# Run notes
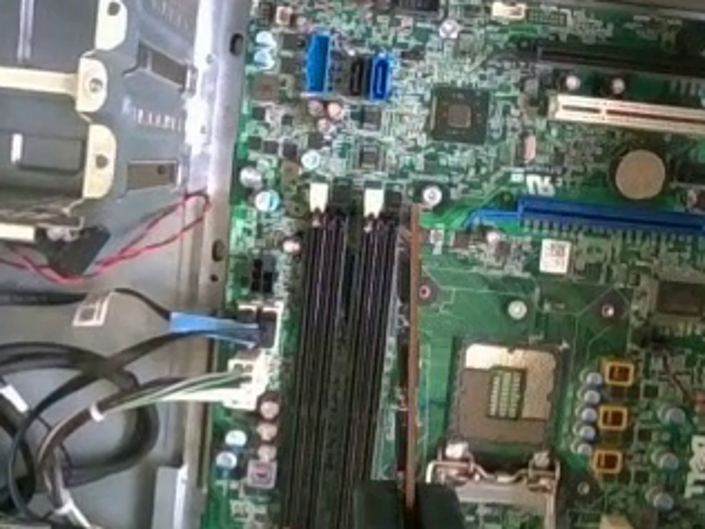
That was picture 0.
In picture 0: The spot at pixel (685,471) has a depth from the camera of 0.37 meters.
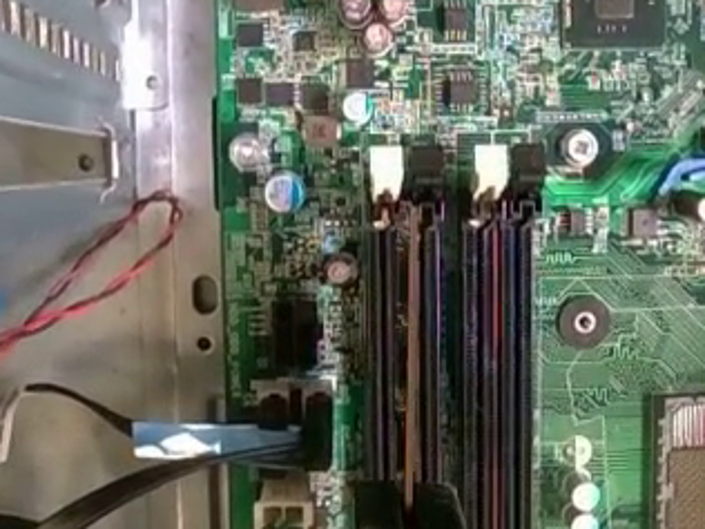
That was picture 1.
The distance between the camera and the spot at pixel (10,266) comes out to 0.20 meters.
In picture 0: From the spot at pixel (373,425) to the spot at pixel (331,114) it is 0.13 meters.
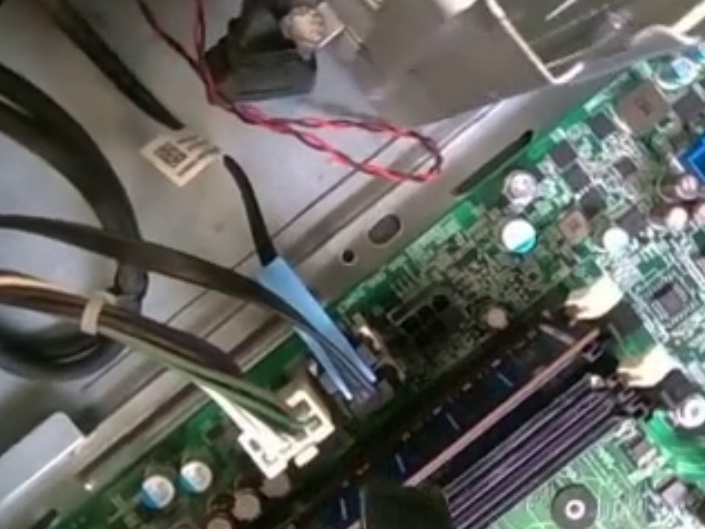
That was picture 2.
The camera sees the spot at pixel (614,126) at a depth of 0.22 meters.
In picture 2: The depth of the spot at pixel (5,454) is 0.22 meters.
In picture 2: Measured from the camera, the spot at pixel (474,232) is 0.22 meters away.
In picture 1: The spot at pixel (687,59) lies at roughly 0.19 meters from the camera.
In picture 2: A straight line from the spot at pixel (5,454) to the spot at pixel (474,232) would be 0.13 meters long.
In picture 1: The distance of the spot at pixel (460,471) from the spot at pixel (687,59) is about 0.10 meters.
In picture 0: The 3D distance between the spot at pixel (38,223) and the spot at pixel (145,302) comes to 0.14 meters.
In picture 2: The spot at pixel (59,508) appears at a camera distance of 0.23 meters.
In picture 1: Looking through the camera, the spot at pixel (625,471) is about 0.20 meters away.
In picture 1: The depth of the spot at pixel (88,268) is 0.20 meters.
